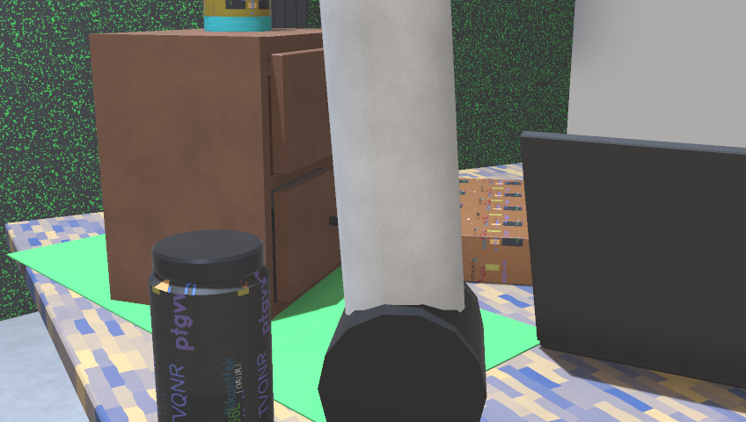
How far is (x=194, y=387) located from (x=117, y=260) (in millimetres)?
339

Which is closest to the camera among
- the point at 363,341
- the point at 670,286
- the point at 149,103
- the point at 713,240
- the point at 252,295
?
the point at 363,341

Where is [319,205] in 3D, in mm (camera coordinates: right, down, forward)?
(-53, -6, 800)

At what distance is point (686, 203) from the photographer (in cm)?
54.9

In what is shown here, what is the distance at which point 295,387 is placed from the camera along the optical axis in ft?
2.02

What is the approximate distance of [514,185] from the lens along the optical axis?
1.07 meters

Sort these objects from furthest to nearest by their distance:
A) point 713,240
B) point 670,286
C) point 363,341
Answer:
point 670,286 → point 713,240 → point 363,341

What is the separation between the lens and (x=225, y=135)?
2.327 ft

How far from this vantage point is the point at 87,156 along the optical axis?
126.57 inches

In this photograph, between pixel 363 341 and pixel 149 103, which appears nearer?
pixel 363 341

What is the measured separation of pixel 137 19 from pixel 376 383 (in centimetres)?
315.8

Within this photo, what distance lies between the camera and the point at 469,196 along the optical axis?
100.9 centimetres

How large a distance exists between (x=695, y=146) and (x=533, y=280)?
0.18 meters

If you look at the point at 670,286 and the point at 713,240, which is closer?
the point at 713,240

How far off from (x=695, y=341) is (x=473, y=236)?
275mm

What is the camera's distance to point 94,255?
0.94 m

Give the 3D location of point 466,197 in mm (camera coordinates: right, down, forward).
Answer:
(117, -17, 1005)

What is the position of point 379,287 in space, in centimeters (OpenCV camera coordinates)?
(0.3, 3.6, 37.7)

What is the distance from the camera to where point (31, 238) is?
1007 millimetres

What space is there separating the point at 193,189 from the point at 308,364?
0.20m

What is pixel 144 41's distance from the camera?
71.5cm

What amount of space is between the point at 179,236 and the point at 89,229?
0.60 metres

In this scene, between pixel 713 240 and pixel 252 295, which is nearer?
pixel 252 295
